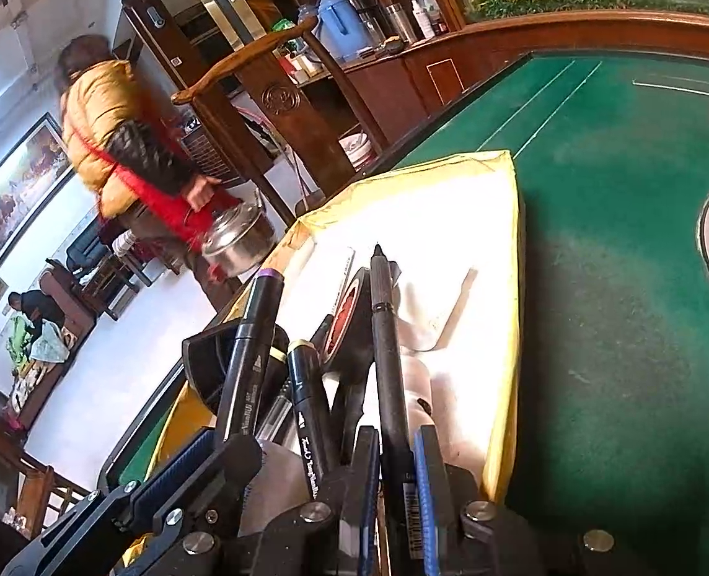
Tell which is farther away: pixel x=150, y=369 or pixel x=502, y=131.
pixel x=150, y=369

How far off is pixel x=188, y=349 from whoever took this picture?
7.8 inches

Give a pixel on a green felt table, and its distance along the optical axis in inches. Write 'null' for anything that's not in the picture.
x=647, y=354, 5.2 inches

